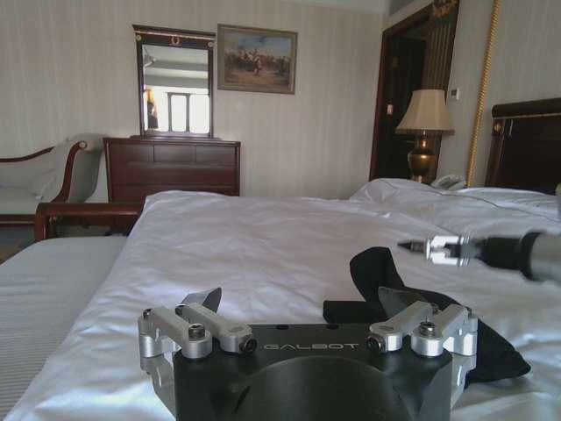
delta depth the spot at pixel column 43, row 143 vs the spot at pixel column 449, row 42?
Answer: about 0.48 meters
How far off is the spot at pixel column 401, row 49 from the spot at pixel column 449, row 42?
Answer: about 1.02 meters
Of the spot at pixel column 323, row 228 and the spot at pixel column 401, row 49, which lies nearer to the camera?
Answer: the spot at pixel column 323, row 228
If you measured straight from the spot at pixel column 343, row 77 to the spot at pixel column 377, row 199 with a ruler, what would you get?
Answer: about 2.38 meters
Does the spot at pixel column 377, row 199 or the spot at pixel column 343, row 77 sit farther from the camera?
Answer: the spot at pixel column 343, row 77
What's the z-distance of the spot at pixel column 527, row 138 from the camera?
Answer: about 2.03 meters
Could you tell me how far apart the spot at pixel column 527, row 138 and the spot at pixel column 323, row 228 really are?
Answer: about 1.64 meters
